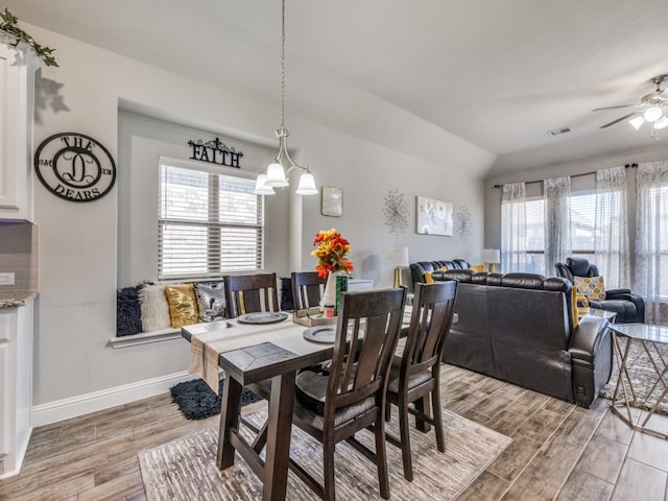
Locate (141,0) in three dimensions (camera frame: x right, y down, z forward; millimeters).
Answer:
(-1453, -1886, 2293)

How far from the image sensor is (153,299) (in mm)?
2869

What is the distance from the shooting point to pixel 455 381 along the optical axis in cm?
300

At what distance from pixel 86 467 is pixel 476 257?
23.2ft

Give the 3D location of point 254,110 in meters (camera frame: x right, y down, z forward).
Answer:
(-0.89, -1.56, 3.37)

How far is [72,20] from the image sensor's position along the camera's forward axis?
2.26 meters

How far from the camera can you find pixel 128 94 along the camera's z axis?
2.61 m

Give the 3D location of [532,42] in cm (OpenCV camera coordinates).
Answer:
(191, -200, 292)

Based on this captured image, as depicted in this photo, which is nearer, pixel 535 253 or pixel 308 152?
pixel 308 152

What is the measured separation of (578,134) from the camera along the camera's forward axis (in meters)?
5.30

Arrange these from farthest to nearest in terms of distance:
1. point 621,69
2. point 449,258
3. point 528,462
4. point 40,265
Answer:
point 449,258 > point 621,69 > point 40,265 > point 528,462

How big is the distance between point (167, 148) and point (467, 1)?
2.98 meters

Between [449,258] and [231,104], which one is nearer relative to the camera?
[231,104]

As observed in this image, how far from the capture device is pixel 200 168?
3.31 m

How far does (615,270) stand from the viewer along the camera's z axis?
5.39m

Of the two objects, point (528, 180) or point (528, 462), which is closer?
point (528, 462)

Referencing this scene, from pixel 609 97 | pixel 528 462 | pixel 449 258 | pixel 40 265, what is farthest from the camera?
pixel 449 258

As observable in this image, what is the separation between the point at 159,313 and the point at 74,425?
3.19 ft

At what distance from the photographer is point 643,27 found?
270cm

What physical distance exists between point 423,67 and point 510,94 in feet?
4.80

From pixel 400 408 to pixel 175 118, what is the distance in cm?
318

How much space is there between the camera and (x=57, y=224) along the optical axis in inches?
91.5

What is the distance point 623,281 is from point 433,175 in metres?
3.72
